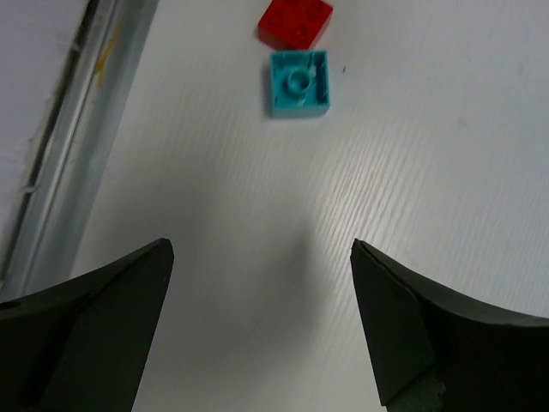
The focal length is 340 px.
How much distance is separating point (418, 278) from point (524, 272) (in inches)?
6.22

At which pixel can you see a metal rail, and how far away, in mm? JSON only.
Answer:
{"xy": [81, 147], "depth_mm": 205}

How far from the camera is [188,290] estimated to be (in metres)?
0.21

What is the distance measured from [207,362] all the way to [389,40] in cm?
22.8

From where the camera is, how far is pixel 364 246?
0.449ft

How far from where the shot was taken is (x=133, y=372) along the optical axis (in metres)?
0.11

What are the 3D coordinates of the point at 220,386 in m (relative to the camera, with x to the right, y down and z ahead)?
(-0.034, 0.110, 0.208)

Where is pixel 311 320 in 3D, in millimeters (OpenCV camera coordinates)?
(23, 68, 208)

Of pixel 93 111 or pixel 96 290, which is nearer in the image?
pixel 96 290

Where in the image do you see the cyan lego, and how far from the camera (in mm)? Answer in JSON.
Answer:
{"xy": [299, 82], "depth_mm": 187}

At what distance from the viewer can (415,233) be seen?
0.21 metres

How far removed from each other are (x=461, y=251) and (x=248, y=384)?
157mm

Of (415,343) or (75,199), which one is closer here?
(415,343)

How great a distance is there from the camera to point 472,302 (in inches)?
3.24

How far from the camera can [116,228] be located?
0.20 m

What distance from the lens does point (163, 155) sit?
0.20m

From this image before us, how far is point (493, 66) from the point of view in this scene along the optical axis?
8.05 inches

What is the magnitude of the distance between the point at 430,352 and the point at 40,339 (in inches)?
3.28

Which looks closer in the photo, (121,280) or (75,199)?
(121,280)
